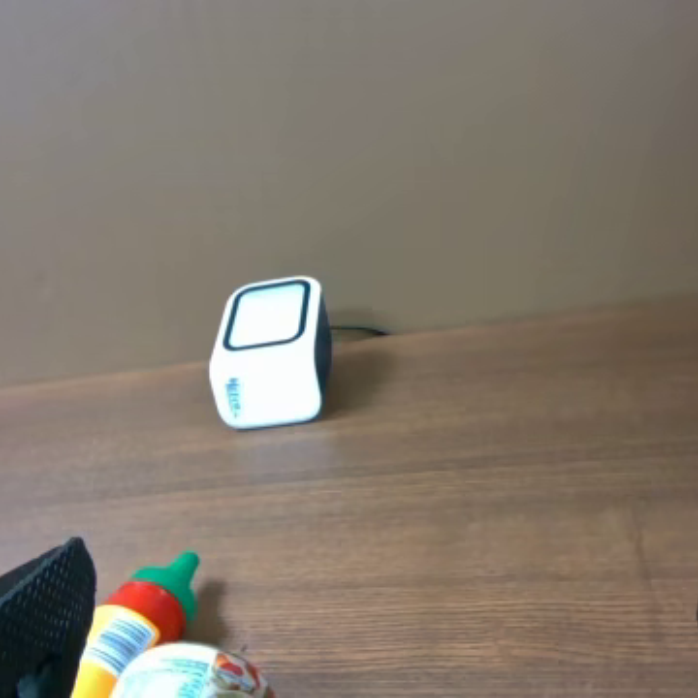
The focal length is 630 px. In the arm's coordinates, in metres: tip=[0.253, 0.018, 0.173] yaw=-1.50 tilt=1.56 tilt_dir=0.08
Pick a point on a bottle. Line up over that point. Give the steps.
Bottle: pixel (146, 611)
Going straight down, the gripper lands: below the image
Error right in the image ≈ -0.155 m
Error up in the image ≈ 0.150 m
Image right, in the arm's axes = (cos(yaw), sin(yaw)) = (cos(-1.50), sin(-1.50)) = (0.071, -0.997)
Image up, in the arm's axes = (-sin(yaw), cos(yaw)) = (0.997, 0.071)
Move = error right * image right + error up * image up = -0.155 * (0.071, -0.997) + 0.150 * (0.997, 0.071) = (0.139, 0.165) m
Target = tip + move = (0.253, 0.018) + (0.139, 0.165) = (0.392, 0.183) m
Distance to move = sqrt(0.139^2 + 0.165^2) = 0.216 m
Lined up already (within 0.02 m)? 0.216 >= 0.02, so no
